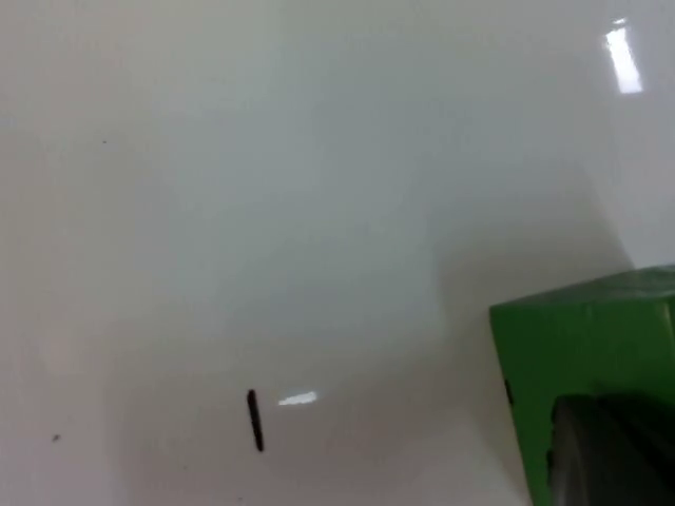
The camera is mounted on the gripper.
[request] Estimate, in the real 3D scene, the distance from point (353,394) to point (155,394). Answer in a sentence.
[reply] The segment joining point (353,394) and point (155,394) has a length of 4 centimeters.
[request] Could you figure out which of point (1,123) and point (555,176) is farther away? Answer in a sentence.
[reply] Between point (1,123) and point (555,176), the one lying at greater depth is point (555,176).
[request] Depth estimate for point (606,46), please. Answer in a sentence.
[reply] Point (606,46) appears at a camera distance of 19 centimeters.
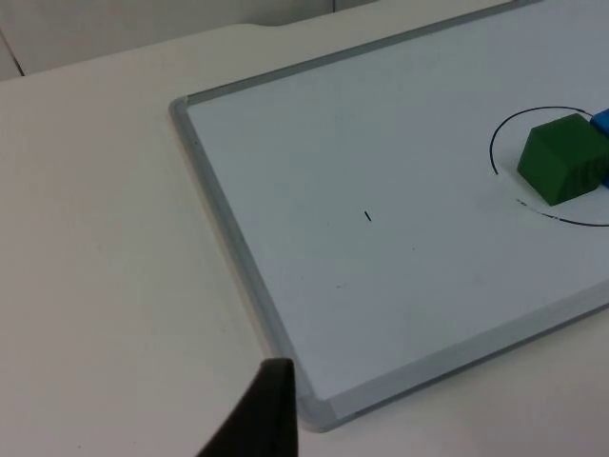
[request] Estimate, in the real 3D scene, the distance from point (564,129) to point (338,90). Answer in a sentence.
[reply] The segment joining point (564,129) and point (338,90) has a length of 23 centimeters.
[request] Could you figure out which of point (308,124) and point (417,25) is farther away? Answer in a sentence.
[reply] Between point (308,124) and point (417,25), the one lying at greater depth is point (417,25).
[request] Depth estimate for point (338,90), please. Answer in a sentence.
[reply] Point (338,90) appears at a camera distance of 62 centimeters.
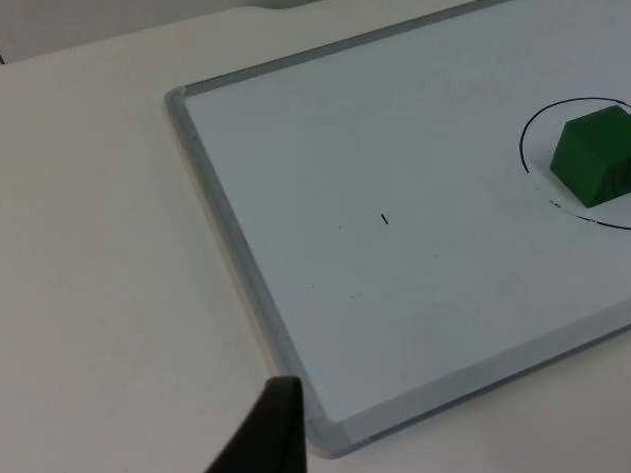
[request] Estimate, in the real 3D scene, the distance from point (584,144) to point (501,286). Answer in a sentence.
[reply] The segment joining point (584,144) and point (501,286) has a length of 12 centimeters.
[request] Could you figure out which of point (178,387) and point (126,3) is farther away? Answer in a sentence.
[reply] Between point (178,387) and point (126,3), the one lying at greater depth is point (126,3).
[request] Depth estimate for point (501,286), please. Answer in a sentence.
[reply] Point (501,286) appears at a camera distance of 46 centimeters.
